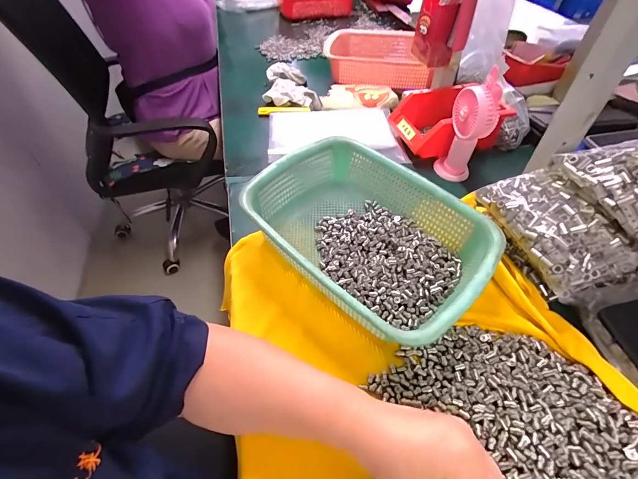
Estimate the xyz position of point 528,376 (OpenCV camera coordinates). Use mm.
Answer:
(219, 143, 347)

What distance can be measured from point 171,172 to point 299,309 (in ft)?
2.871

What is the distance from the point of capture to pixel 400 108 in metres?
0.632

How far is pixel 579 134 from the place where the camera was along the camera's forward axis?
16.26 inches

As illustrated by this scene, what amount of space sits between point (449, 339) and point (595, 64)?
1.109 feet

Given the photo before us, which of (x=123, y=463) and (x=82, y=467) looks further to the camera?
(x=123, y=463)

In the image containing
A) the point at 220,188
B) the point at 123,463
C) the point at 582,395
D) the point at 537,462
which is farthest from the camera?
the point at 220,188

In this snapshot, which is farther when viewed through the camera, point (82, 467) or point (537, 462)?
point (537, 462)

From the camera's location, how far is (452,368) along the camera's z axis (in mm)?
350

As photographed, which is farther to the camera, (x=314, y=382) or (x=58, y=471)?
(x=314, y=382)

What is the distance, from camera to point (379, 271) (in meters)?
0.423

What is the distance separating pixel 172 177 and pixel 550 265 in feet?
3.513

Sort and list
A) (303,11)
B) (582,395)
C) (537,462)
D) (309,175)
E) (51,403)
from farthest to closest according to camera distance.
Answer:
1. (303,11)
2. (309,175)
3. (582,395)
4. (537,462)
5. (51,403)

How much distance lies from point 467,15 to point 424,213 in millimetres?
340

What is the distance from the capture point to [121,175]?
104.6cm

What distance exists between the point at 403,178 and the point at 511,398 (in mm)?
293

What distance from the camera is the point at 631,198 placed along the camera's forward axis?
34.4 cm

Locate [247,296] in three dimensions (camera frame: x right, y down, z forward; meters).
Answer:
(-0.092, 0.072, 0.423)

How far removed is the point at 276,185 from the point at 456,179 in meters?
0.325

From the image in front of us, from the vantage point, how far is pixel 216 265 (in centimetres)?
150.4

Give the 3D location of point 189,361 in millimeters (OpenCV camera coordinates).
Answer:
(-115, 108, 294)

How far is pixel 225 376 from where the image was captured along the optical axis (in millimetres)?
279

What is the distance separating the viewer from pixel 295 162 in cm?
48.0
